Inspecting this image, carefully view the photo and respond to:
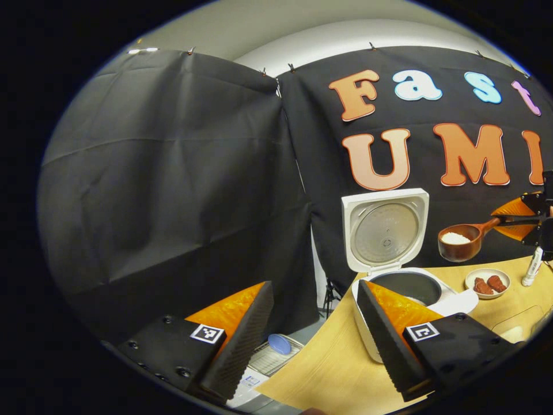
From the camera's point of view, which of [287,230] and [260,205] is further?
[287,230]

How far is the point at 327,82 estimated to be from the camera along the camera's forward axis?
805 millimetres

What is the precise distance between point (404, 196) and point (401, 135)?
1.593ft

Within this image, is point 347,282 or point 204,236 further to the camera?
point 347,282

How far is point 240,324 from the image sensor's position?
0.274 ft

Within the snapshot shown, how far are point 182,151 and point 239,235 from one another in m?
0.404

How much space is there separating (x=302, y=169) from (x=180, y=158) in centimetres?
68.2

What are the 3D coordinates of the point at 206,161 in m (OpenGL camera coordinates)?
(-0.254, 0.181, -0.605)

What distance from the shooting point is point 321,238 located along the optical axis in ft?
3.419

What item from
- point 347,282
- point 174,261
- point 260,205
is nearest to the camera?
point 174,261

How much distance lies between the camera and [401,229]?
0.404 metres

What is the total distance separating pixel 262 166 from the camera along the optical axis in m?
0.816

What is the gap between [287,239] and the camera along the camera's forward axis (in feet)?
2.925

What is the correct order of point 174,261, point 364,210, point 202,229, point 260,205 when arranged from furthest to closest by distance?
point 260,205 > point 202,229 > point 174,261 > point 364,210

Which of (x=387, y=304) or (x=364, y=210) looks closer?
(x=387, y=304)

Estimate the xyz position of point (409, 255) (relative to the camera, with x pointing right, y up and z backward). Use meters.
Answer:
(0.388, -0.163, -0.424)

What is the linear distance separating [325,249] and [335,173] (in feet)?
1.657

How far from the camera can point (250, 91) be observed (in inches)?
32.56

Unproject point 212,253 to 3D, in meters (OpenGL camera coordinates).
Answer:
(-0.225, -0.175, -0.587)

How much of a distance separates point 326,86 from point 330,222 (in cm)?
91.0

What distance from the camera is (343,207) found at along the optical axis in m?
0.410

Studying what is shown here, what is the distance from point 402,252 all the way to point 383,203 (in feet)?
0.676

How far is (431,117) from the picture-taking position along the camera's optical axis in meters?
0.484
